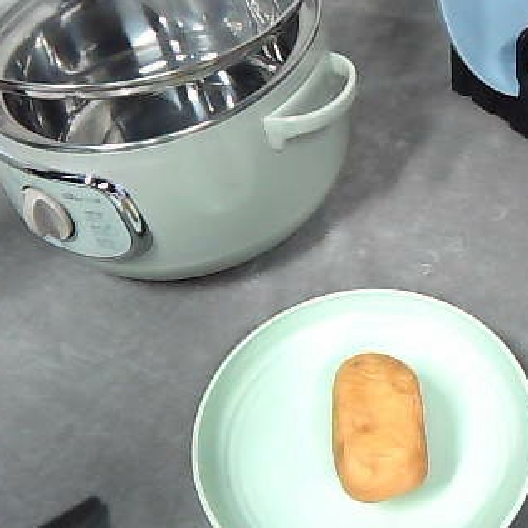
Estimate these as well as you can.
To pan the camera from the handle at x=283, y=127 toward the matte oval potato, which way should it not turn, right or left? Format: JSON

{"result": "left"}

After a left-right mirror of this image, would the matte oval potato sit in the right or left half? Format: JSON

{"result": "left"}

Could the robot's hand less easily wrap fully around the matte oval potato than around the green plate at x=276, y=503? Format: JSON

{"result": "no"}

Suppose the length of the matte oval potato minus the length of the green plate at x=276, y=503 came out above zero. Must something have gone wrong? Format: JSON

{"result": "yes"}

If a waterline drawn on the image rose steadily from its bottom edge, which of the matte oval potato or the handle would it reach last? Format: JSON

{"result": "the handle"}

